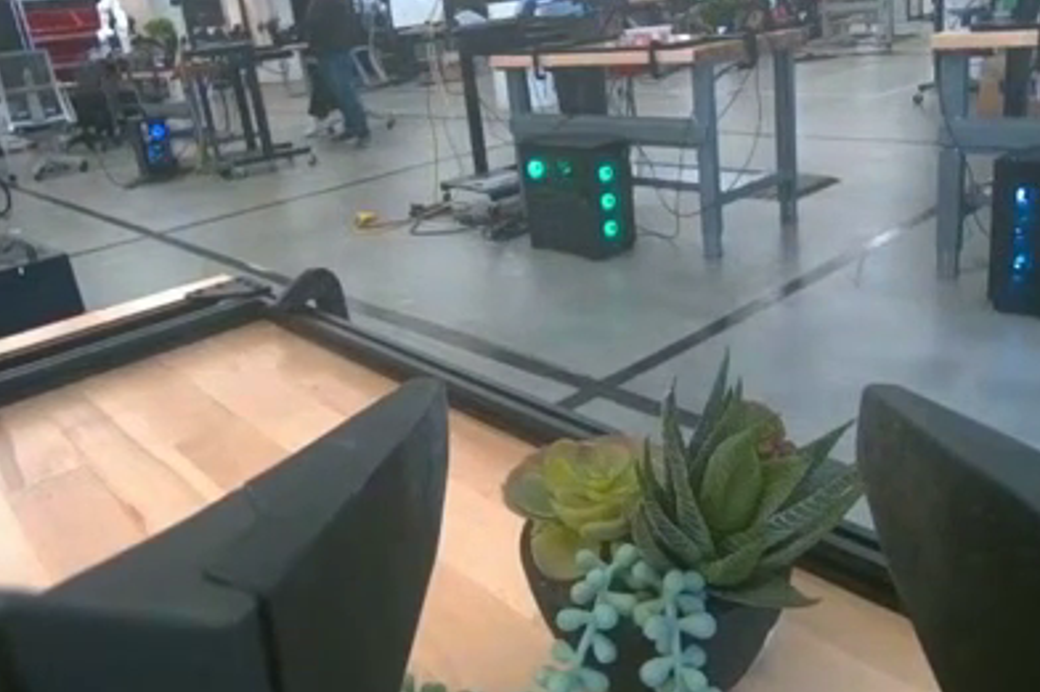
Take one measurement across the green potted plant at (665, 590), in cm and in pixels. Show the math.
Actual span: about 9.4 cm
Opposite edges: (523, 525), (766, 637)
Span in pixels = sqrt((766 - 523)^2 + (637 - 525)^2) = 268 px
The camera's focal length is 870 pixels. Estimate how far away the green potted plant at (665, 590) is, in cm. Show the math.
Depth = focal length * actual span / span in pixels = 870 * 9.4 / 268 = 30.5 cm
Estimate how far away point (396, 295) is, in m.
3.418
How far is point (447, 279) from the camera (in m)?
3.530
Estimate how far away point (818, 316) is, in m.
2.740
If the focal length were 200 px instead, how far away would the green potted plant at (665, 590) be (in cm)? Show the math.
Depth = focal length * actual span / span in pixels = 200 * 9.4 / 268 = 7.0 cm
